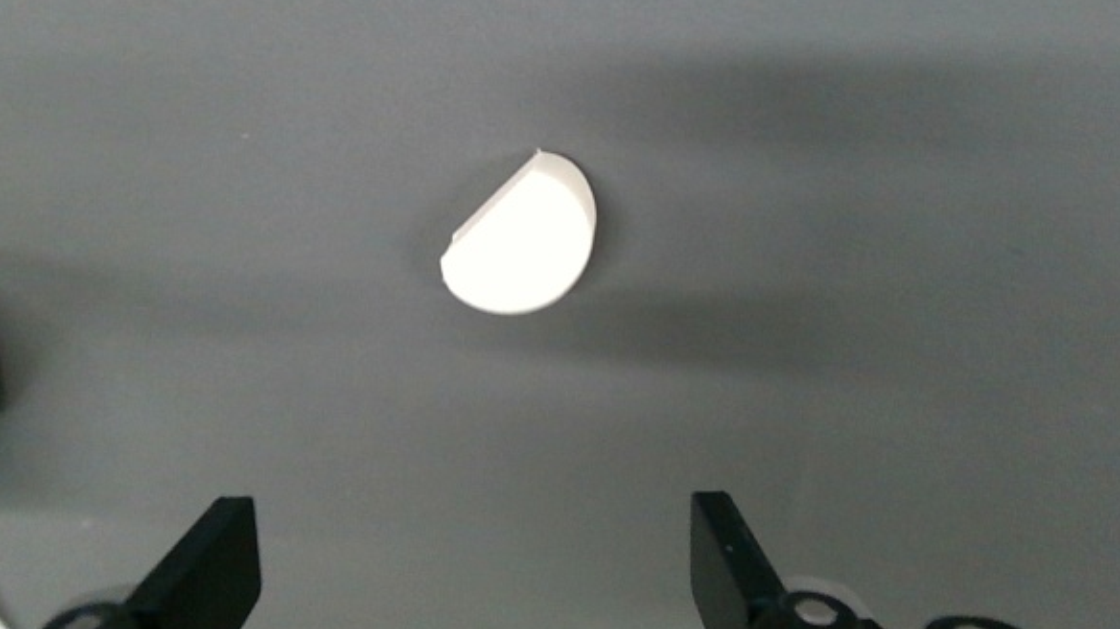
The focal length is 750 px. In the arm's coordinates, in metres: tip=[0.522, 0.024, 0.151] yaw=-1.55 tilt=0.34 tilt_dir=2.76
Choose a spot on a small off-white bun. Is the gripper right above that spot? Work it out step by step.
Small off-white bun: at (518, 236)
Where the gripper would land: (540, 300)
Error right in the image ~ -0.008 m
Error up in the image ~ 0.025 m
Image right, in the arm's axes = (cos(yaw), sin(yaw)) = (cos(-1.55), sin(-1.55)) = (0.021, -1.000)
Image up, in the arm's axes = (-sin(yaw), cos(yaw)) = (1.000, 0.021)
Move = error right * image right + error up * image up = -0.008 * (0.021, -1.000) + 0.025 * (1.000, 0.021) = (0.025, 0.009) m
New position = tip + move = (0.522, 0.024) + (0.025, 0.009) = (0.547, 0.033) m
Distance to move = sqrt(0.025**2 + 0.009**2) = 0.027 m
Lined up (within 0.02 m)? 0.027 >= 0.02, so no
